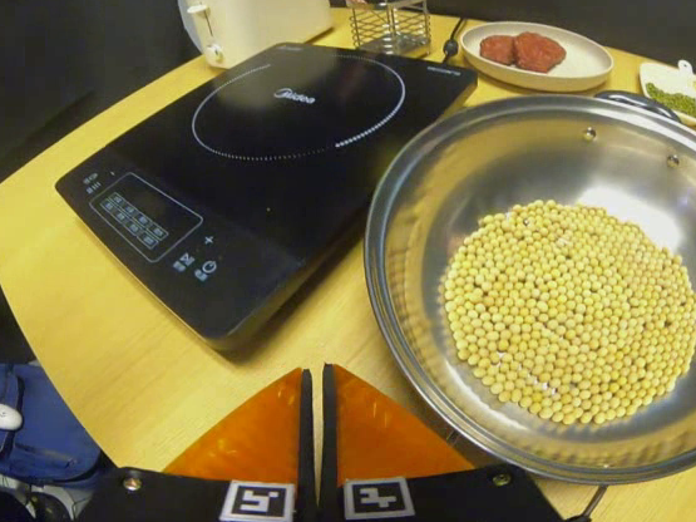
Between the point at (587, 149) and the cooktop at (268, 172), what's the distance?
Options: 139 mm | 234 mm
Answer:
234 mm
Depth reading at the cooktop at (268, 172)?
Options: 788 mm | 548 mm | 381 mm | 265 mm
Answer:
265 mm
Which of the point at (191, 177) and the point at (375, 343) is at the front, depth-wise?
Options: the point at (191, 177) | the point at (375, 343)
Answer:
the point at (375, 343)
Need to know the nearer one: the point at (113, 266) or the point at (432, 300).
Options: the point at (432, 300) | the point at (113, 266)
Answer:
the point at (432, 300)
